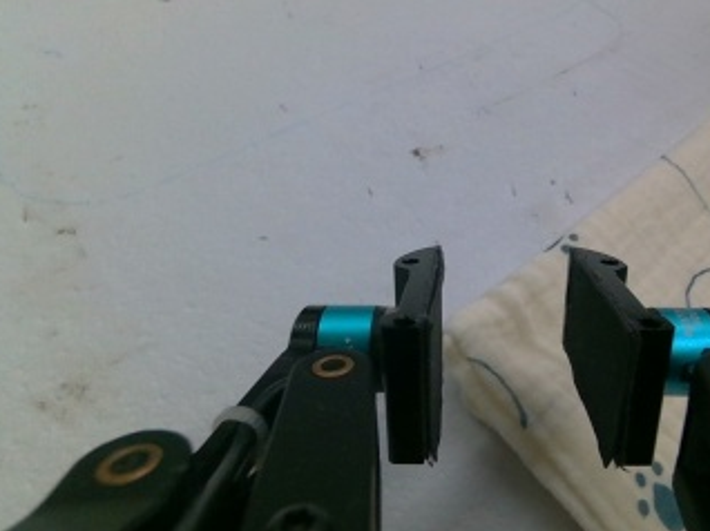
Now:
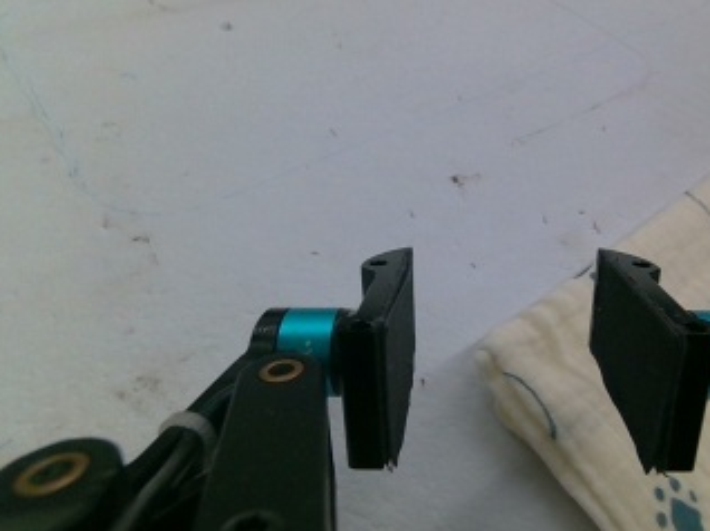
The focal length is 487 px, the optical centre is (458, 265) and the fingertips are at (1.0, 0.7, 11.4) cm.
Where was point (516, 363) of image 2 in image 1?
[481, 347]
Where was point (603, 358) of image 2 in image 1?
[571, 352]
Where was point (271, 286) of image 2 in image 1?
[215, 276]
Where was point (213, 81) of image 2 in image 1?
[149, 56]
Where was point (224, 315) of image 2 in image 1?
[162, 310]
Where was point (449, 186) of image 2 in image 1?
[410, 160]
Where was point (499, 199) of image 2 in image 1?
[463, 172]
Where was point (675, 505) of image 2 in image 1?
[658, 490]
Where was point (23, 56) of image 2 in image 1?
out of view
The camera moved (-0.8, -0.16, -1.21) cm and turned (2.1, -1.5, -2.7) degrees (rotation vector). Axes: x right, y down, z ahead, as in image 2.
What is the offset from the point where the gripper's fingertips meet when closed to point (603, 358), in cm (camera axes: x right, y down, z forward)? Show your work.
Same point in image 1: (571, 352)
Lens distortion: small
With the camera's turn undone = (571, 352) rotated by (-2.1, 1.5, 2.7) degrees = (581, 377)
Shift in x = 581 − 603 = -22 px
Pixels from centre = 581 − 458 = 123 px
Depth = (focal length × move right − pixels from centre × move ahead) ÷ shift = (487 × (-0.8) − 123 × (-1.21)) ÷ (-22) = (-389.6 − (-148.83)) ÷ (-22) = -240.77 ÷ (-22) = 10.9 cm
Right of the camera = (x − centre x) × depth ÷ focal length = (603 − 458) × 10.9 ÷ 487 = 3.2 cm
Down from the camera = (y − centre y) × depth ÷ focal length = (358 − 265) × 10.9 ÷ 487 = 2.1 cm
From the fingertips = (right, down, depth) − fingertips = (3.2, 2.1, 10.9) − (1.0, 0.7, 11.4) = (2.2, 1.4, -0.5) cm
Would closing now pinch that exact spot? maybe
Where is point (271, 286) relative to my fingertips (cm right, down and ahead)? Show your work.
Same point in image 1: (215, 276)
Lens distortion: small
With the camera's turn undone = (215, 276) rotated by (-2.1, 1.5, 2.7) degrees = (230, 283)
Shift in x = 230 − 271 = -41 px
Pixels from centre = 230 − 458 = -228 px
Depth = (focal length × move right − pixels from centre × move ahead) ÷ shift = (487 × (-0.8) − (-228) × (-1.21)) ÷ (-41) = (-389.6 − 275.88) ÷ (-41) = -665.48 ÷ (-41) = 16.2 cm
Right of the camera = (x − centre x) × depth ÷ focal length = (271 − 458) × 16.2 ÷ 487 = -6.2 cm
Down from the camera = (y − centre y) × depth ÷ focal length = (286 − 265) × 16.2 ÷ 487 = 0.7 cm
From the fingertips = (right, down, depth) − fingertips = (-6.2, 0.7, 16.2) − (1.0, 0.7, 11.4) = (-7.2, 0.0, 4.8) cm
Would closing now pinch that exact spot? no
